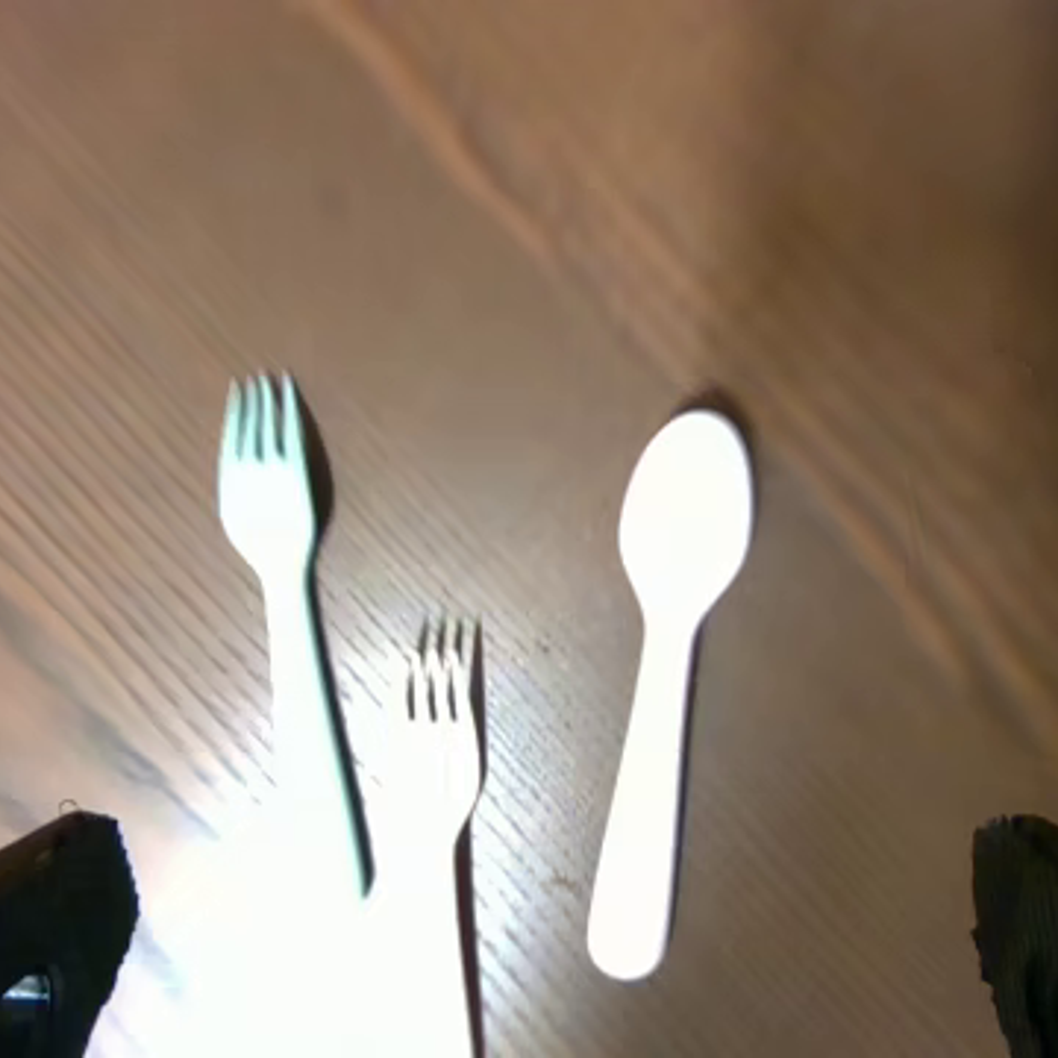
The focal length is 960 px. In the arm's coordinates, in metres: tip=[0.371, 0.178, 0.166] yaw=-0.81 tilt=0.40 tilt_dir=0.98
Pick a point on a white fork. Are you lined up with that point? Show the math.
White fork: pixel (265, 486)
Going straight down, the gripper lands at: (591, 612)
Gap right in the picture ≈ -0.090 m
Gap up in the picture ≈ 0.033 m
Picture right, in the arm's axes = (cos(yaw), sin(yaw)) = (cos(-0.81), sin(-0.81)) = (0.689, -0.724)
Picture up, in the arm's axes = (-sin(yaw), cos(yaw)) = (0.724, 0.689)
Move = gap right · picture right + gap up · picture up = -0.090 · (0.689, -0.724) + 0.033 · (0.724, 0.689) = (-0.038, 0.088) m
New position = tip + move = (0.371, 0.178) + (-0.038, 0.088) = (0.333, 0.266) m
Distance to move = √((-0.038)² + 0.088²) = 0.096 m
Lined up (within 0.02 m)? 0.096 ≥ 0.02, so no
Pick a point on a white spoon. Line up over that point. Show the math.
White spoon: pixel (689, 489)
Going straight down, the gripper lands at: (591, 612)
Gap right in the picture ≈ 0.026 m
Gap up in the picture ≈ 0.035 m
Picture right, in the arm's axes = (cos(yaw), sin(yaw)) = (cos(-0.81), sin(-0.81)) = (0.689, -0.724)
Picture up, in the arm's axes = (-sin(yaw), cos(yaw)) = (0.724, 0.689)
Move = gap right · picture right + gap up · picture up = 0.026 · (0.689, -0.724) + 0.035 · (0.724, 0.689) = (0.043, 0.005) m
New position = tip + move = (0.371, 0.178) + (0.043, 0.005) = (0.414, 0.183) m
Distance to move = √(0.043² + 0.005²) = 0.043 m
Already lined up (within 0.02 m)? 0.043 ≥ 0.02, so no
